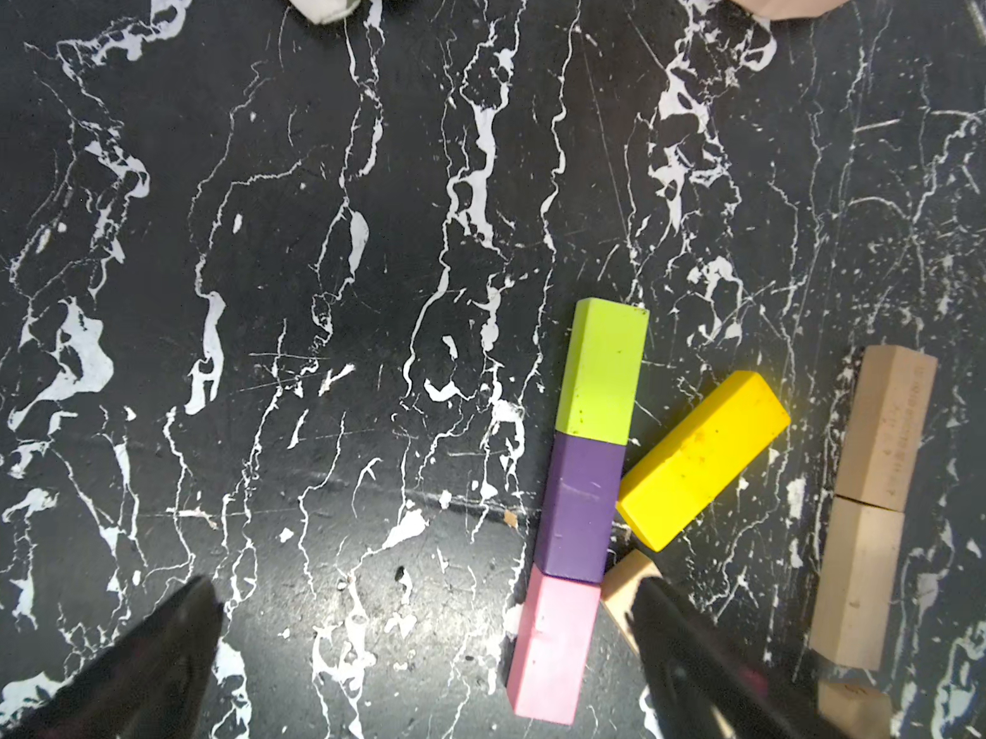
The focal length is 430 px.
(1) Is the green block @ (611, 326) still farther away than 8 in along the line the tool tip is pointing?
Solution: nope
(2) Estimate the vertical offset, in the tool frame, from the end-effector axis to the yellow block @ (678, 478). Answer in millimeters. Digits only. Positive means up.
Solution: -48
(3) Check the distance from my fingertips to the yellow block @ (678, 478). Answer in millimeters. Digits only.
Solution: 156
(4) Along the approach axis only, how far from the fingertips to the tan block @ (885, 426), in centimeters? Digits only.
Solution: 11
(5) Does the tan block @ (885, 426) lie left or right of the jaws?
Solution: right
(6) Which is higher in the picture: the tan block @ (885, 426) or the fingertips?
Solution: the tan block @ (885, 426)
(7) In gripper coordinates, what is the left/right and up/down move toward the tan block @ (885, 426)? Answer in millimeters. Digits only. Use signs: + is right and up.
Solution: 226, -35
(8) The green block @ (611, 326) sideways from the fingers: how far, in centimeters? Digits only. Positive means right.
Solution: 8
